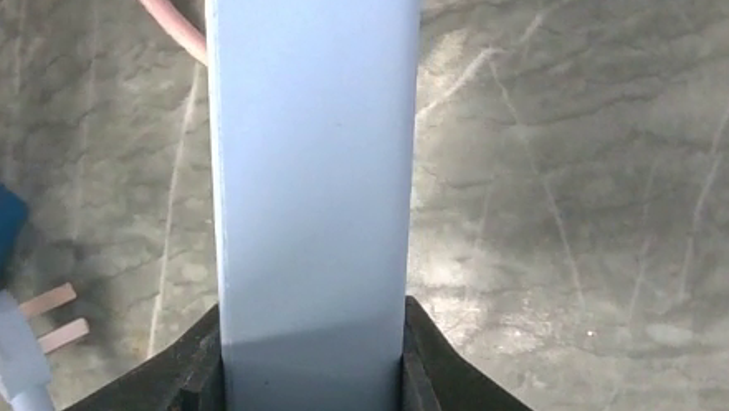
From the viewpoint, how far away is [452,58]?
0.182 meters

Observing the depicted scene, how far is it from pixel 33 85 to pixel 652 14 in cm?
19.8

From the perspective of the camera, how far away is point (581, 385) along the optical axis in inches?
7.34

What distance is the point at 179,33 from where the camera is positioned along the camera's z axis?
212mm

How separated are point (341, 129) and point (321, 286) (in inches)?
0.93

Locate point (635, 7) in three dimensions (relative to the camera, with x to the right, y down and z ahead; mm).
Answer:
(61, -44, 162)

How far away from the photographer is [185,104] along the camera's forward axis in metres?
0.220

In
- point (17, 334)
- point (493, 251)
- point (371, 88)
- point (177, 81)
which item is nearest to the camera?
point (371, 88)

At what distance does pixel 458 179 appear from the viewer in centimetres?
18.8

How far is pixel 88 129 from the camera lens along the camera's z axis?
0.789ft

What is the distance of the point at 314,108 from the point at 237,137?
0.011 metres

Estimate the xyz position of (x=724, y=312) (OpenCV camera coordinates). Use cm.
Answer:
(8.4, 2.5, 16.8)

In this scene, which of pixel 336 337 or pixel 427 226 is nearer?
pixel 336 337

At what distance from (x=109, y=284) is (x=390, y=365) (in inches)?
6.77

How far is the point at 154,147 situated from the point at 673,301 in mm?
158

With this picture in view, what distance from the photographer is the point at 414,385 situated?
97 millimetres

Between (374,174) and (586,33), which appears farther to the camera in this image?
(586,33)

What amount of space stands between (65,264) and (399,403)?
0.188m

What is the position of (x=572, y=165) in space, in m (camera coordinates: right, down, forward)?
(0.051, -0.010, 0.176)

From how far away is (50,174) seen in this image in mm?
252

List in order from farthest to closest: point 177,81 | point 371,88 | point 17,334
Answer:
point 17,334
point 177,81
point 371,88

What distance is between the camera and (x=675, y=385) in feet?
0.579

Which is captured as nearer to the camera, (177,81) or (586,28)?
(586,28)
